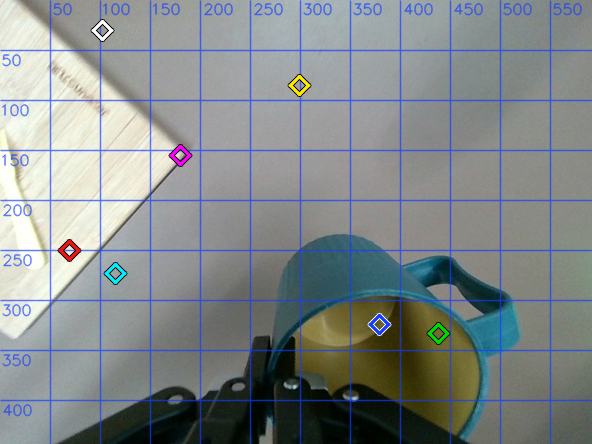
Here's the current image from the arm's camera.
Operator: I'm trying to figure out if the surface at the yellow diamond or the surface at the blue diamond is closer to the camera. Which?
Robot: The surface at the blue diamond
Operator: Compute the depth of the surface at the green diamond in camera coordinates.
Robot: 175 millimetres
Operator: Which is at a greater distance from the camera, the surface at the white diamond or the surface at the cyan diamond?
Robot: The surface at the cyan diamond
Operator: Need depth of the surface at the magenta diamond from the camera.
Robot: 396 millimetres
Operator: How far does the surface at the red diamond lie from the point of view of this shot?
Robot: 417 millimetres
